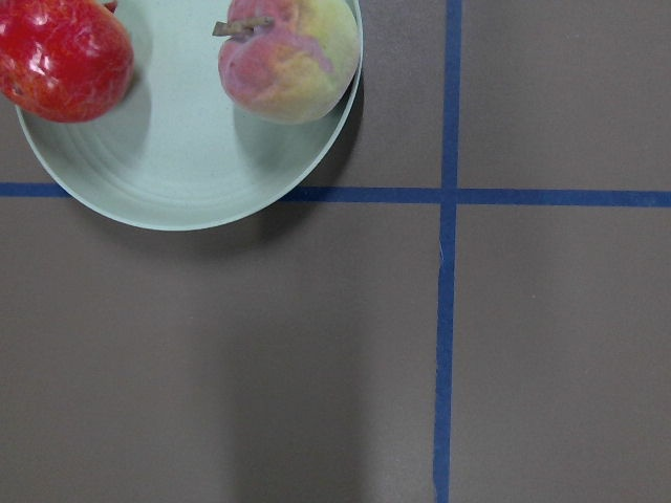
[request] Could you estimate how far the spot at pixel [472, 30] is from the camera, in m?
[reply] Roughly 0.317 m.
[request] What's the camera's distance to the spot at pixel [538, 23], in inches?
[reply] 12.3 in from the camera.
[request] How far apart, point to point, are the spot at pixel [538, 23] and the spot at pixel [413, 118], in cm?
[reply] About 10.1 cm.
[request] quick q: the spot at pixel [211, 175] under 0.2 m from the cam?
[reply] no
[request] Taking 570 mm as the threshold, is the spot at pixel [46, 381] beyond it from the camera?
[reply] no
